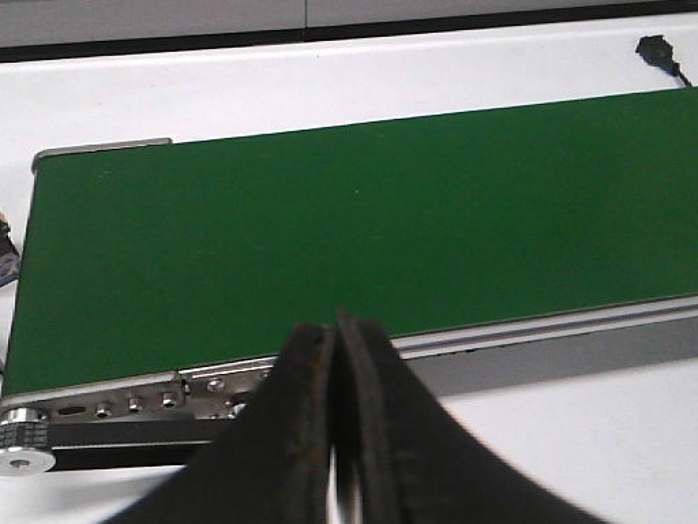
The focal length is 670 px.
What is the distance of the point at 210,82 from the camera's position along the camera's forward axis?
0.527 m

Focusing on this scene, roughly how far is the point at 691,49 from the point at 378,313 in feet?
1.414

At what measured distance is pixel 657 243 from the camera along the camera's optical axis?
0.360 metres

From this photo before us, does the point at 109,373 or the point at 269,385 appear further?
the point at 109,373

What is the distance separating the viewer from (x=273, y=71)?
54.0cm

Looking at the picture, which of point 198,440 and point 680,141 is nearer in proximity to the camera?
point 198,440

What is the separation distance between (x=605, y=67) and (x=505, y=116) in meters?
0.200

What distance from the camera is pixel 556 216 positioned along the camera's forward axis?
1.209 ft

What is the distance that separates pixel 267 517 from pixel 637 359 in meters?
0.374

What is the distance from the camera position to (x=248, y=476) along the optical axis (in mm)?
72

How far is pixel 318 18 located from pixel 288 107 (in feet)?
0.326

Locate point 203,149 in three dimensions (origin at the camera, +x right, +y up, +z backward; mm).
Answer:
(-86, 66, -389)

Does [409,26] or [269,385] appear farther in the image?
[409,26]

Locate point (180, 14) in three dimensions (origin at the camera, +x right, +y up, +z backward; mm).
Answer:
(-137, 201, -531)

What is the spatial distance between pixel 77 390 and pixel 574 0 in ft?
1.721

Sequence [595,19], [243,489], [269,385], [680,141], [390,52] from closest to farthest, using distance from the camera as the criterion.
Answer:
[243,489] → [269,385] → [680,141] → [390,52] → [595,19]

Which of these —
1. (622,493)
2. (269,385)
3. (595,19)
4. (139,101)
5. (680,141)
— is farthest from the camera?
(595,19)

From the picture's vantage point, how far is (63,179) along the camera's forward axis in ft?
1.217

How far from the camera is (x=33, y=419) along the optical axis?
0.292m

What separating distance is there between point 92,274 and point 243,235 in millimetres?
78

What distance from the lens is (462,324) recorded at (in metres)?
0.327

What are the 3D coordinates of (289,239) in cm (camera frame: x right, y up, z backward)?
(-3.1, 1.2, -35.3)

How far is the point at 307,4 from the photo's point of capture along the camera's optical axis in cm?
54.5
